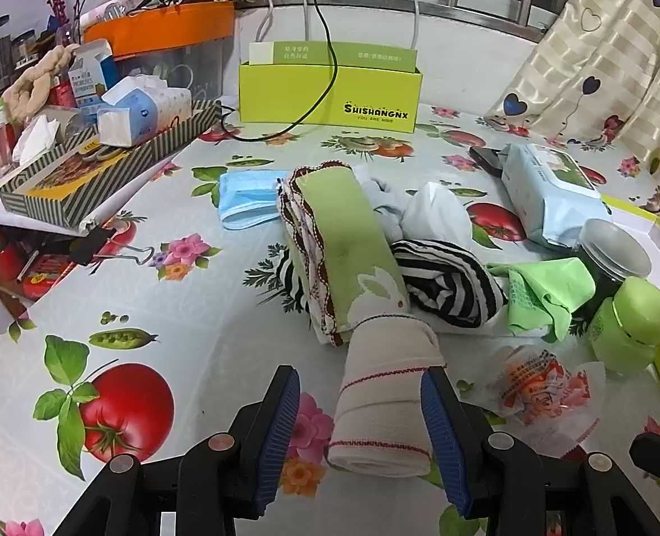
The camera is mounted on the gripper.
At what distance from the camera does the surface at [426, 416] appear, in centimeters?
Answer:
10.5 centimeters
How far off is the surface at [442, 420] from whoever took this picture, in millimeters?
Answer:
89 millimeters
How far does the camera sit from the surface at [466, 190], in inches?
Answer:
14.1 inches
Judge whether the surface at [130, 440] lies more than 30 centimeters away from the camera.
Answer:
No
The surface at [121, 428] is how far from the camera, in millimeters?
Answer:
153 millimeters
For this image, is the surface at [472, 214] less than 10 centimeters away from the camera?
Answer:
No
